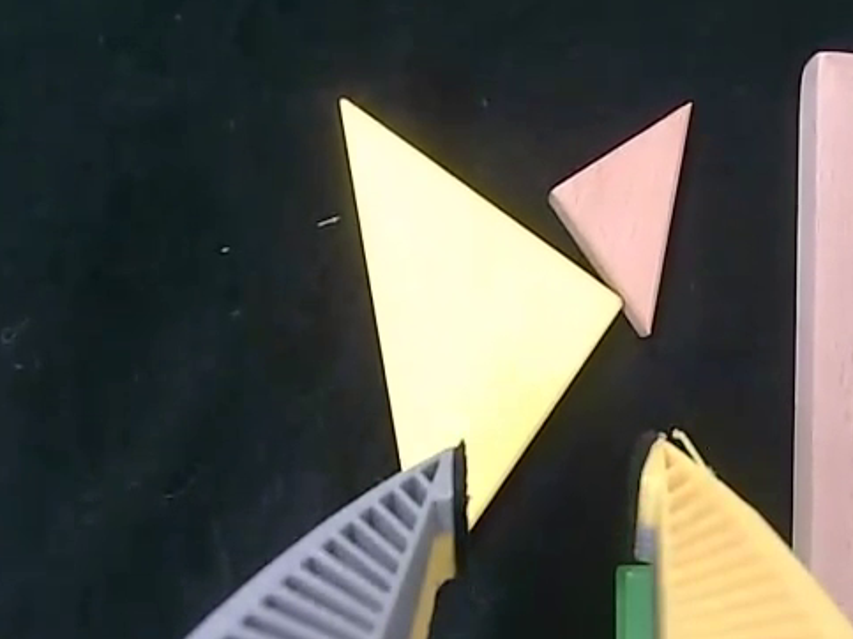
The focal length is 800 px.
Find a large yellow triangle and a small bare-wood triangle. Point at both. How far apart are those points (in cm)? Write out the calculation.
Large yellow triangle: at (463, 316), depth ≈ 15.7 cm
Small bare-wood triangle: at (631, 209), depth ≈ 16.5 cm
Difference across the image ≈ 4.1 cm
Depth difference = 16.5 - 15.7 = 0.8 cm
Total distance = sqrt(difference across the image^2 + depth difference^2) = sqrt(4.1^2 + 0.8^2) = 4.2 cm
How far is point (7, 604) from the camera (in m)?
0.146
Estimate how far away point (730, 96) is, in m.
0.170
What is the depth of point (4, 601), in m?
0.146
